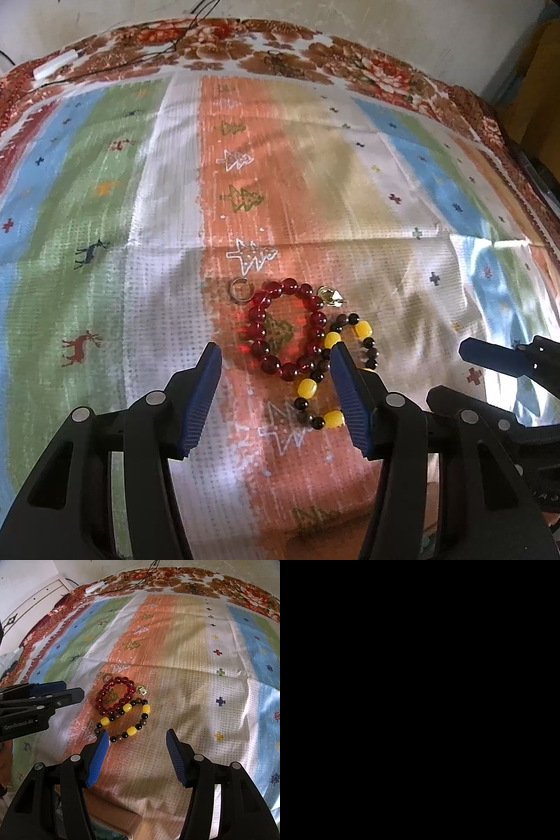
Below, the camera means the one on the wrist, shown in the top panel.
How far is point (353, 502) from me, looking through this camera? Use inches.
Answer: around 5.3 in
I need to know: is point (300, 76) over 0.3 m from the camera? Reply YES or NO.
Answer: YES
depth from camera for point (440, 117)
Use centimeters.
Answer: around 62.6 cm
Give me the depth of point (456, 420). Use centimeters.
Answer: around 6.2 cm
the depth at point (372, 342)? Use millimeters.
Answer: around 196 mm
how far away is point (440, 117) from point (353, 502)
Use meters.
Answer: around 0.971 m
